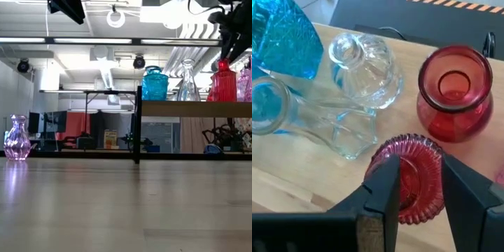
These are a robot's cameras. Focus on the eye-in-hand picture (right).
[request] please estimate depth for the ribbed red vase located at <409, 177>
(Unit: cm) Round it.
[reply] ~11 centimetres.
